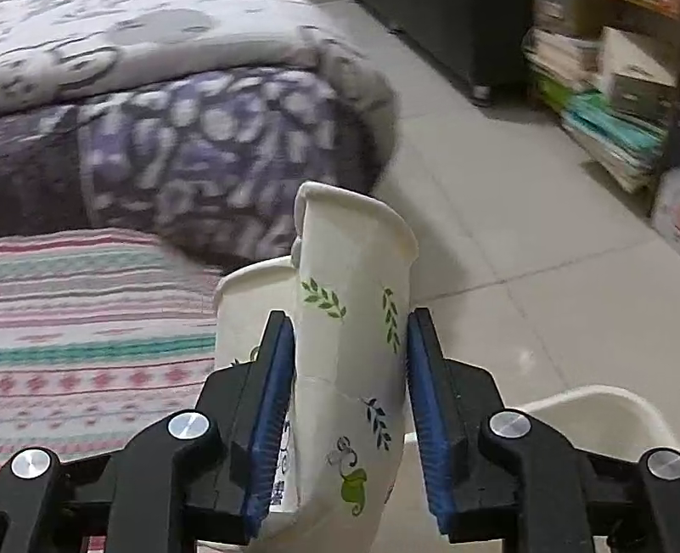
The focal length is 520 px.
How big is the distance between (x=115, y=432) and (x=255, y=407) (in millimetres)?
276

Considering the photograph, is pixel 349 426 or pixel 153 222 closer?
pixel 349 426

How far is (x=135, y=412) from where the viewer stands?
0.327 m

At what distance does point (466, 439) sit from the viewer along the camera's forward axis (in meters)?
0.078

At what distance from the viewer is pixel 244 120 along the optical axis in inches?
19.99

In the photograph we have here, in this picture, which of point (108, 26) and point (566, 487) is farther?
point (108, 26)

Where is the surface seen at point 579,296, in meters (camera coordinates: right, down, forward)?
(0.352, 0.038, 0.719)

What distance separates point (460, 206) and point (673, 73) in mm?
462

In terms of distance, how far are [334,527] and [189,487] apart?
3.5cm

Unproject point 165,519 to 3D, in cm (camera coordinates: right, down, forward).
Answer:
(-2.3, 3.3, 6.2)

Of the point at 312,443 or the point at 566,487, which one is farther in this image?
the point at 312,443

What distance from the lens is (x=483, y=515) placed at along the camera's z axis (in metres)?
0.068

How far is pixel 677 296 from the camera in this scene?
0.684 m

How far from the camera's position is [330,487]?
0.304ft

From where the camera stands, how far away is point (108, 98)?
523 millimetres

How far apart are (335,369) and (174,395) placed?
0.270 metres

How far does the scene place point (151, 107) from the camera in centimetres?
50.6

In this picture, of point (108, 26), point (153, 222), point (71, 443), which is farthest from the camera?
point (108, 26)

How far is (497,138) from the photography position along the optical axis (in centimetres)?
109.4

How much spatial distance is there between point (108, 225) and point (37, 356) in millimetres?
197

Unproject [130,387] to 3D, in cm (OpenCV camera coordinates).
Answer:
(-14.6, 8.2, 34.4)

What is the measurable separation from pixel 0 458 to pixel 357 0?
2.242 m

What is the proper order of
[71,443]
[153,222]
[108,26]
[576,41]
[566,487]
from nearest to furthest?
[566,487] → [71,443] → [153,222] → [108,26] → [576,41]
